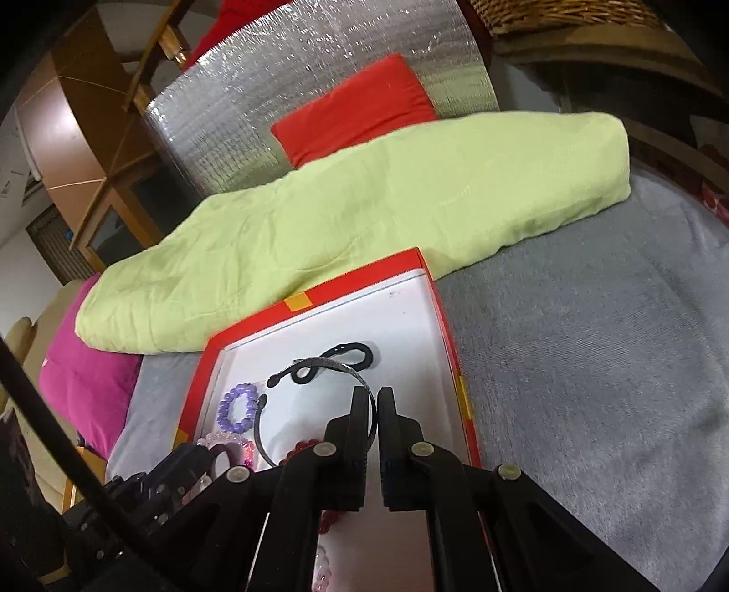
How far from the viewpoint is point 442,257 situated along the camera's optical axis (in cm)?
23.5

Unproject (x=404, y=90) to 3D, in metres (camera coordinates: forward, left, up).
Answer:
(0.504, -0.085, 0.557)

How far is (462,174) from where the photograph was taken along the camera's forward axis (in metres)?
0.231

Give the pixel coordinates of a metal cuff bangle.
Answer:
(319, 364)

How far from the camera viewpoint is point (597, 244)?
191 millimetres

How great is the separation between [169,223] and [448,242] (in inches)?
35.66

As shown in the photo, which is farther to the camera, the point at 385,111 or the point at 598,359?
the point at 385,111

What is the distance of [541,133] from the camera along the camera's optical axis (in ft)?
0.635

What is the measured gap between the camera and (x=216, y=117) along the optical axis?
574 millimetres

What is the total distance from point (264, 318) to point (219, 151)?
2.431ft

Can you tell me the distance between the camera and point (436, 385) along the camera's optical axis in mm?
173

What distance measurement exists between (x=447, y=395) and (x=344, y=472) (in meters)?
0.106

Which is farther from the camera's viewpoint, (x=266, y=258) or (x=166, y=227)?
(x=166, y=227)

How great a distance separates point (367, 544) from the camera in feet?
0.401

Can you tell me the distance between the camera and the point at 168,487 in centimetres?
10.8

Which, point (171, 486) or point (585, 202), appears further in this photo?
point (585, 202)

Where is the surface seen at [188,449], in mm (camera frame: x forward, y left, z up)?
(141, 118, -84)

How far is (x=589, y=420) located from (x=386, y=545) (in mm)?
136
